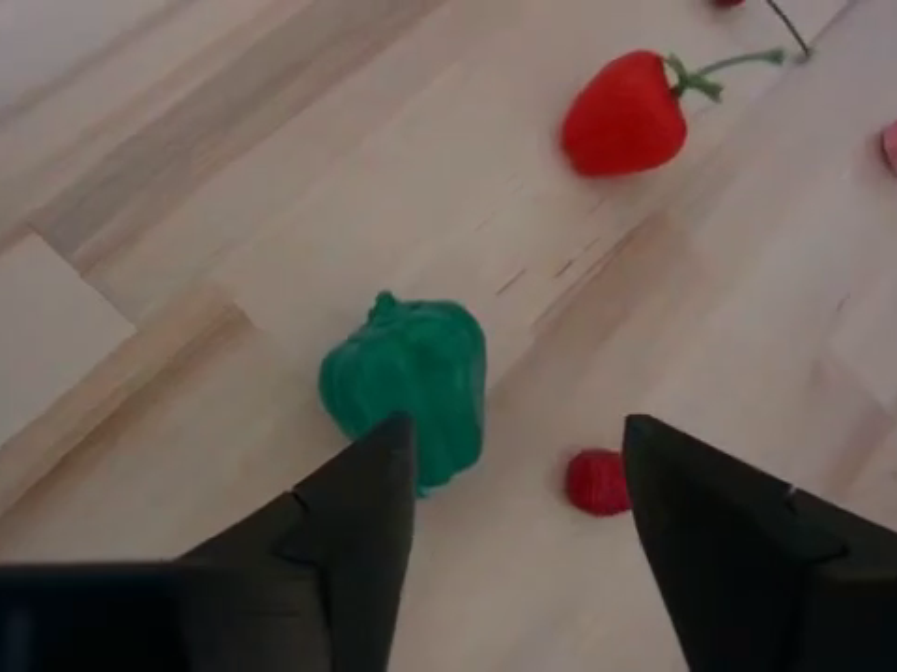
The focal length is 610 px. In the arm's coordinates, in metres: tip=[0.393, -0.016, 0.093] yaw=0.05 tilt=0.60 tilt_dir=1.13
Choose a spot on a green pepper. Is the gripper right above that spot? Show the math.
Green pepper: pixel (408, 381)
Where the gripper would land: (431, 446)
Error right in the image ~ -0.009 m
Error up in the image ~ 0.017 m
Image right, in the arm's axes = (cos(yaw), sin(yaw)) = (cos(0.05), sin(0.05)) = (0.999, 0.050)
Image up, in the arm's axes = (-sin(yaw), cos(yaw)) = (-0.050, 0.999)
Move = error right * image right + error up * image up = -0.009 * (0.999, 0.050) + 0.017 * (-0.050, 0.999) = (-0.010, 0.017) m
New position = tip + move = (0.393, -0.016) + (-0.010, 0.017) = (0.383, 0.001) m
Length of the move = sqrt((-0.010)**2 + 0.017**2) = 0.01972 m
Lined up (within 0.02 m)? 0.01972 < 0.02, so yes
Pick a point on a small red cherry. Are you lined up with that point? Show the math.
Small red cherry: pixel (598, 480)
Where the gripper would land: (431, 446)
Error right in the image ~ 0.065 m
Error up in the image ~ -0.011 m
Image right, in the arm's axes = (cos(yaw), sin(yaw)) = (cos(0.05), sin(0.05)) = (0.999, 0.050)
Image up, in the arm's axes = (-sin(yaw), cos(yaw)) = (-0.050, 0.999)
Move = error right * image right + error up * image up = 0.065 * (0.999, 0.050) + (-0.011) * (-0.050, 0.999) = (0.065, -0.008) m
New position = tip + move = (0.393, -0.016) + (0.065, -0.008) = (0.458, -0.024) m
Length of the move = sqrt(0.065**2 + (-0.008)**2) = 0.065 m
Lined up (within 0.02 m)? 0.065 >= 0.02, so no
